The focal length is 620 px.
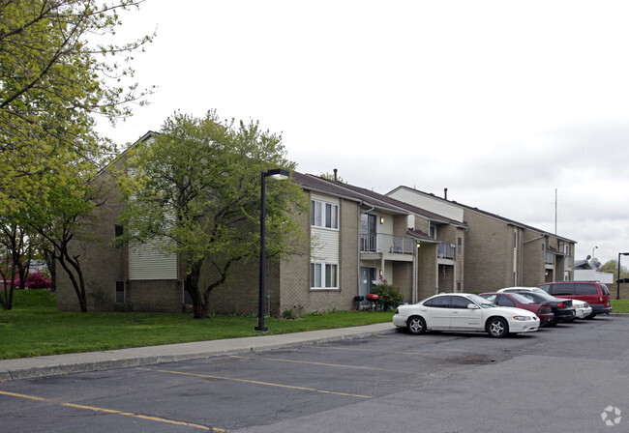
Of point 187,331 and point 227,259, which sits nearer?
point 187,331

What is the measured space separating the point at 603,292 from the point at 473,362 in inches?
706

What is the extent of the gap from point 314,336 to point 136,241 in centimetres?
988

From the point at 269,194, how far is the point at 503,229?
26.7m

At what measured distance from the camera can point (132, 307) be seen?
104 ft

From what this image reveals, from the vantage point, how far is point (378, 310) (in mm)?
31062

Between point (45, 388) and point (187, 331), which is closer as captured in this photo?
point (45, 388)

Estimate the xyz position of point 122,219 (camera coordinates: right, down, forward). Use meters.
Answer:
(-7.27, 0.13, 23.48)

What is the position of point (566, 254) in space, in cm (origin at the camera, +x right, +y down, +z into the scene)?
(2423, 367, 5966)

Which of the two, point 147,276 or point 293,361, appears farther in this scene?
point 147,276

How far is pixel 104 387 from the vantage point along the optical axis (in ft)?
32.8

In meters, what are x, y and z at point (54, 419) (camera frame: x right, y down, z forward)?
(-3.15, 2.47, 7.52)

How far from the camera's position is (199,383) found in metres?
10.4

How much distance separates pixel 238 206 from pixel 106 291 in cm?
1307

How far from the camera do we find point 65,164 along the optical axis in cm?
1347

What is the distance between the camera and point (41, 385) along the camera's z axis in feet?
33.4

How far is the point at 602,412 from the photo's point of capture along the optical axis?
8.00 meters

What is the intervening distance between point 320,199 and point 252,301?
576cm

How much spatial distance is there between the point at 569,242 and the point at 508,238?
59.7ft

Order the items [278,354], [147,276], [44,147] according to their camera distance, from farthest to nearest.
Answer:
[147,276] > [278,354] > [44,147]

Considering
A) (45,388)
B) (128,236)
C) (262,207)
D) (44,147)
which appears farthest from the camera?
(128,236)

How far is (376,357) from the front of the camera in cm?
1420

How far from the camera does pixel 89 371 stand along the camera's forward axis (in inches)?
465
